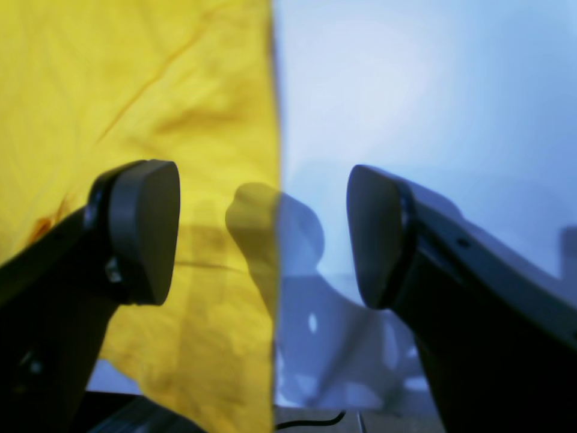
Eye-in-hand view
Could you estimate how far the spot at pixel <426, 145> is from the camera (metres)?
0.103 metres or so.
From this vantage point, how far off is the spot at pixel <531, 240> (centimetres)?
Around 9.8 centimetres.
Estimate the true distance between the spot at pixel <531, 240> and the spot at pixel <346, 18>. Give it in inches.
Around 3.3 inches.
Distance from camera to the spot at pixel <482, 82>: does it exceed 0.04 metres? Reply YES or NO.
YES
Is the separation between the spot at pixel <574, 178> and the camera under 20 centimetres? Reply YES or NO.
YES
